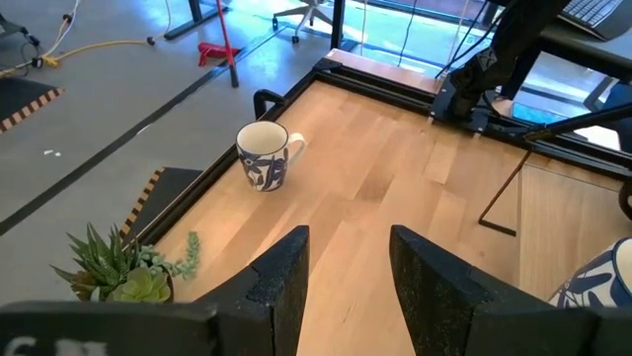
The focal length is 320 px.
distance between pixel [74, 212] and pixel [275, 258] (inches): 75.1
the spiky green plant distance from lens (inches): 15.3
